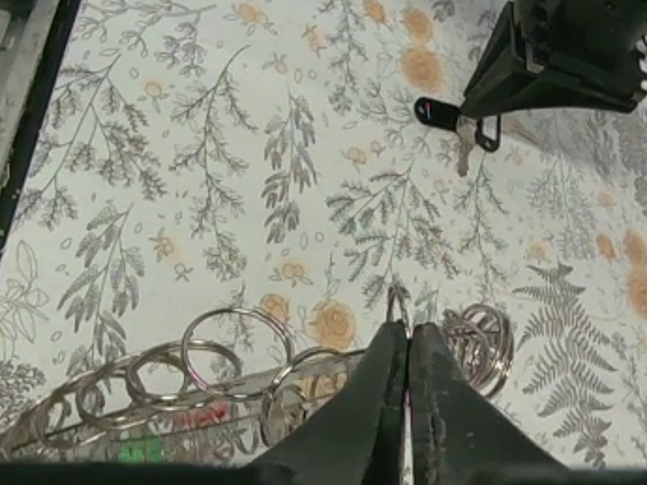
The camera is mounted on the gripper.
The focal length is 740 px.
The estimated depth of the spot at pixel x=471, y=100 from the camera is 52.3 cm.
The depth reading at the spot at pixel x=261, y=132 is 46.2 cm.
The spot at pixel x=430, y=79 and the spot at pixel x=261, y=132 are 15.7 cm apart.
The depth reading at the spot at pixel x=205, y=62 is 46.0 cm.
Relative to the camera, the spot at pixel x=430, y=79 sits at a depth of 54.9 cm.
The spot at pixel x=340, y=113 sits 49.6 cm from the camera.
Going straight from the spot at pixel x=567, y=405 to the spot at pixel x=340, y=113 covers 25.9 cm.
